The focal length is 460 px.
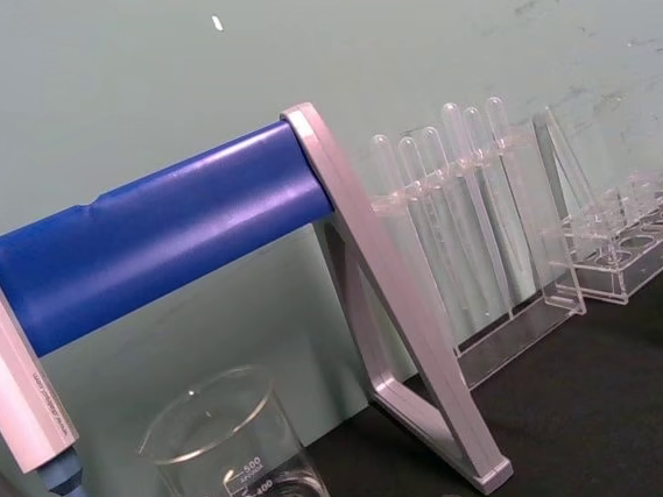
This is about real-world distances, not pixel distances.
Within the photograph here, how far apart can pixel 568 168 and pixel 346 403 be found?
428mm

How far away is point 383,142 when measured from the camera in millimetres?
520

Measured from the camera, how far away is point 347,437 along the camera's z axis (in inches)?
18.39

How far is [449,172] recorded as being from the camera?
0.519 m

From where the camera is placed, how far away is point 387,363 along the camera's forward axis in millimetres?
483

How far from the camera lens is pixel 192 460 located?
0.319 m

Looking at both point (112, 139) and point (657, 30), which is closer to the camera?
point (112, 139)

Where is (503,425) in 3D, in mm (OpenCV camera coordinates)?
(153, 157, 405)

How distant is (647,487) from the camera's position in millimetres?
317

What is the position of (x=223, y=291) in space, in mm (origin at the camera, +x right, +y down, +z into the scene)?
(-107, 42, 459)

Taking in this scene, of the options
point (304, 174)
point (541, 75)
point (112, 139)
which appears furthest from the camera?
point (541, 75)

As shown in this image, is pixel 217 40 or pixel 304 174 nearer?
pixel 304 174

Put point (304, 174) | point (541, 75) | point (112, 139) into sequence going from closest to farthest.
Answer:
point (304, 174) < point (112, 139) < point (541, 75)

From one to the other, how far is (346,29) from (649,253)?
451 millimetres

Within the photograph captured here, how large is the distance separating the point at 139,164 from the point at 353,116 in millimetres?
229

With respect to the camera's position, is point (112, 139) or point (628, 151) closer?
point (112, 139)

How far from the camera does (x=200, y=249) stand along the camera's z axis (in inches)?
11.15

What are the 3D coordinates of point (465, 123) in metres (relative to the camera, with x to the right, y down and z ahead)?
(0.160, -0.149, 0.540)

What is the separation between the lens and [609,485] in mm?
326

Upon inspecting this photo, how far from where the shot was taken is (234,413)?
357 millimetres

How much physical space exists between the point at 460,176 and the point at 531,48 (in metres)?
0.215

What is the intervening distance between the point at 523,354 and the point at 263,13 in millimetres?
442

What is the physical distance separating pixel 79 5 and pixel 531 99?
52.2 cm
